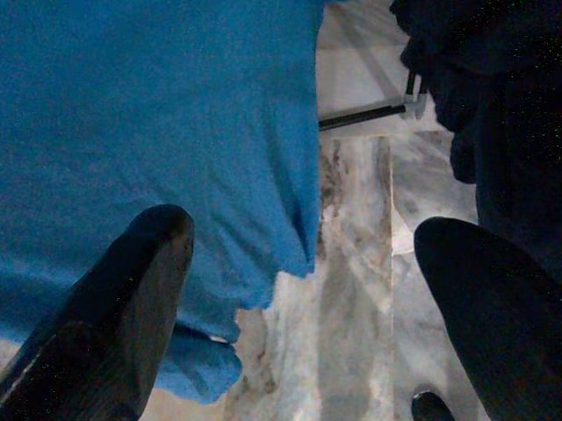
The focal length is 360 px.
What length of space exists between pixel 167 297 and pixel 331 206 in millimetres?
742

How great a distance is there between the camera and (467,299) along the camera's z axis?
3.02 inches

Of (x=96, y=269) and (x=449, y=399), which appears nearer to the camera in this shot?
(x=96, y=269)

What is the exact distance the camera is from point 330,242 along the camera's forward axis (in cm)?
77.8

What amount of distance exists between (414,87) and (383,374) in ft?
2.105

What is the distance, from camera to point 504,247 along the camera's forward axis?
7.4cm

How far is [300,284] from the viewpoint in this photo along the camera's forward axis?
742mm

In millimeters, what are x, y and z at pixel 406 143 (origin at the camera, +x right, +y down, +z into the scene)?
(305, -173, 885)

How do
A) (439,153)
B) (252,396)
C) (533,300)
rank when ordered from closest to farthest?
1. (533,300)
2. (252,396)
3. (439,153)

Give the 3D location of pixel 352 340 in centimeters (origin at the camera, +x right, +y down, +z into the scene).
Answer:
(13.6, 25.2, 70.4)

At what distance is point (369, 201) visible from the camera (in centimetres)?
81.9

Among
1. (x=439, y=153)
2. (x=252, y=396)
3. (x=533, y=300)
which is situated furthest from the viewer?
(x=439, y=153)

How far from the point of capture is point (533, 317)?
0.198ft

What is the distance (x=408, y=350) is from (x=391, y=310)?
0.081m

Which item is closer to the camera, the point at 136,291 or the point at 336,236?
the point at 136,291

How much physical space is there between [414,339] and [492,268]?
71.5 centimetres

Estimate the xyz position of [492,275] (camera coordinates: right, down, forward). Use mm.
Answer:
(41, 12, 70)

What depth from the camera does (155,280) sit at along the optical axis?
73 millimetres

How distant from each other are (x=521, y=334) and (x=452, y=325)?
2.3 cm

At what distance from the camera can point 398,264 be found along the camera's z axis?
76.3 cm

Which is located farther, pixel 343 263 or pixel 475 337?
pixel 343 263

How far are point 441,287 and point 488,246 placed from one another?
17 millimetres

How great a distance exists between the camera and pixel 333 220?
0.798m
